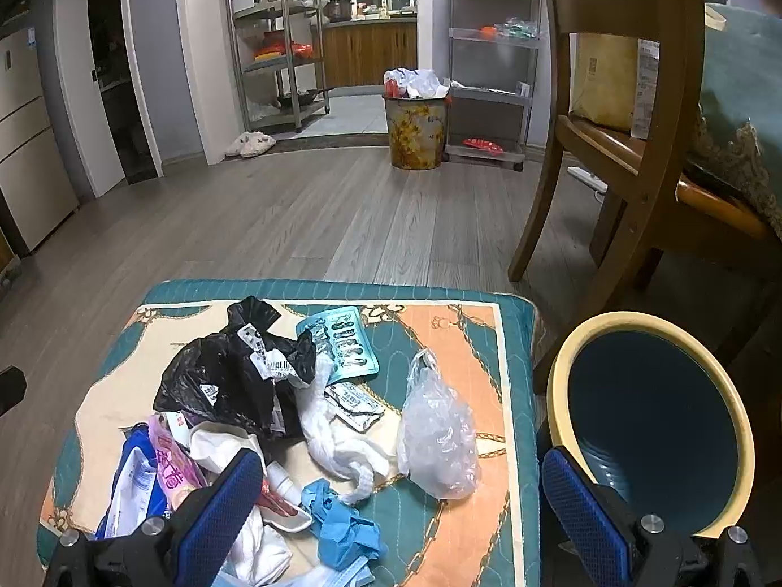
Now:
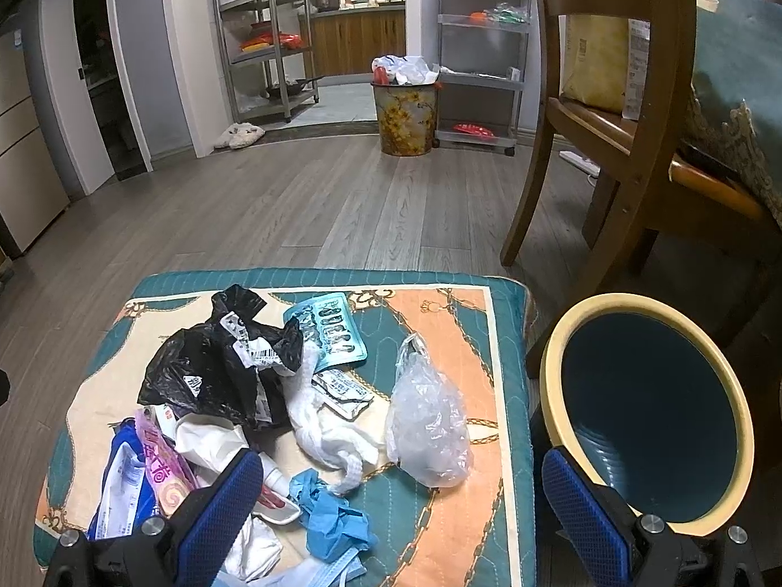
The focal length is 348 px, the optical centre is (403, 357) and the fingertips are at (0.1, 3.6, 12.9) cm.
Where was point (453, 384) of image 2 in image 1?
[463, 400]
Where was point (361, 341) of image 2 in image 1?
[373, 355]
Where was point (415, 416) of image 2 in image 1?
[427, 430]
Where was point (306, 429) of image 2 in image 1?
[318, 440]
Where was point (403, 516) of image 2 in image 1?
[411, 526]
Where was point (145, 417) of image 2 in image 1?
[159, 423]
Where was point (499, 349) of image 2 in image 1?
[508, 367]
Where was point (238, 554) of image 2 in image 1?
[249, 560]
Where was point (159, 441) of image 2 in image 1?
[173, 447]
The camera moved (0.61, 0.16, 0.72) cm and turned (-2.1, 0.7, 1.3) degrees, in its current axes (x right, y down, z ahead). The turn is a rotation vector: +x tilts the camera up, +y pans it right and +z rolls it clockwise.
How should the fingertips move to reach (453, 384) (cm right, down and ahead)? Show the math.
Same point in image 1: (463, 400)
Lens distortion: small
Without the rotation = (463, 400) rotated by (2.1, -0.7, -1.3) degrees = (459, 386)
Shift in x = 459 - 453 = 6 px, too small to triangulate
Depth by eye ≈ 25.2 cm
Right of the camera = (x - centre x) × depth / focal length = (453 - 403) × 25.2 / 348 = 3.6 cm
Down from the camera = (y - centre y) × depth / focal length = (384 - 357) × 25.2 / 348 = 2.0 cm
From the fingertips = (right, down, depth) - fingertips = (3.6, 2.0, 25.2) - (0.1, 3.6, 12.9) = (3.5, -1.6, 12.3) cm
Would closing now pinch that exact spot? no
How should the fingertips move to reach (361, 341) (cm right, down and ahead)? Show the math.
Same point in image 1: (373, 355)
Lens distortion: small
Without the rotation = (373, 355) rotated by (2.1, -0.7, -1.3) degrees = (369, 343)
Shift in x = 369 - 361 = 8 px, too small to triangulate
Depth by eye ≈ 31.6 cm
Right of the camera = (x - centre x) × depth / focal length = (361 - 403) × 31.6 / 348 = -3.8 cm
Down from the camera = (y - centre y) × depth / focal length = (341 - 357) × 31.6 / 348 = -1.5 cm
From the fingertips = (right, down, depth) - fingertips = (-3.8, -1.5, 31.6) - (0.1, 3.6, 12.9) = (-3.9, -5.1, 18.7) cm
Would closing now pinch that exact spot? no
